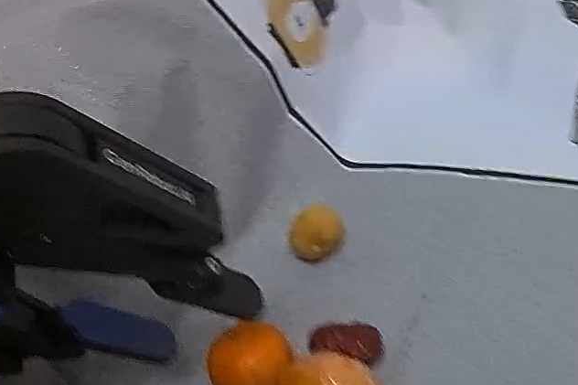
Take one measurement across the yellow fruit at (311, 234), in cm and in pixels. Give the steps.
Real size ~ 3.1 cm
Edge pixels: (290, 249), (339, 216)
Size in the image = sqrt((339 - 290)**2 + (249 - 216)**2) = 59 px
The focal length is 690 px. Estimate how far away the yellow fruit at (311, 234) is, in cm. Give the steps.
Distance from the camera = focal length * real size / size in the image = 690 * 3.1 / 59 = 36.3 cm
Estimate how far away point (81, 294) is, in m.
0.254
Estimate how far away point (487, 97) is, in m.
0.424
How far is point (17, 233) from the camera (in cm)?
17.6
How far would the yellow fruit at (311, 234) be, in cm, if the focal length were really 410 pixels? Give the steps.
Distance from the camera = focal length * real size / size in the image = 410 * 3.1 / 59 = 21.5 cm
